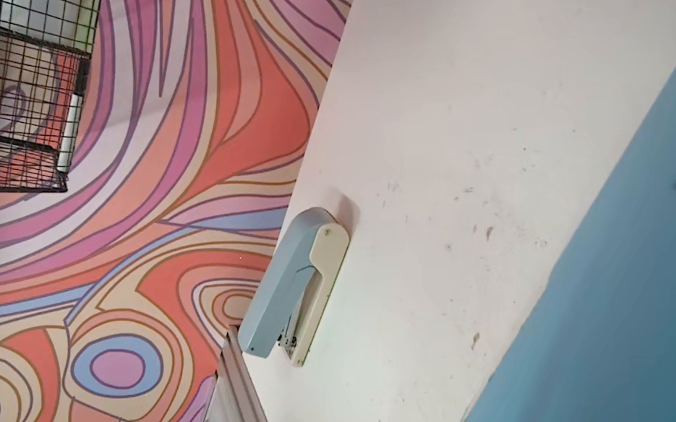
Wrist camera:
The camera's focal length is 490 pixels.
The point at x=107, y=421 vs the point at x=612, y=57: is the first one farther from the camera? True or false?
true

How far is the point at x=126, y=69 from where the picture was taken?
Looks like 21.4 inches.

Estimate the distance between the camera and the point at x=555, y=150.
Looks like 11.6 inches.

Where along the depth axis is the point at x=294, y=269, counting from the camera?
17.8 inches.

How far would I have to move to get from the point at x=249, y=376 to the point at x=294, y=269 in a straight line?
Best guess: 8.8 inches.

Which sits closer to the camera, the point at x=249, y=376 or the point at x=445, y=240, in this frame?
The point at x=445, y=240, it seems.

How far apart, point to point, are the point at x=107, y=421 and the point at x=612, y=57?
About 28.0 inches.

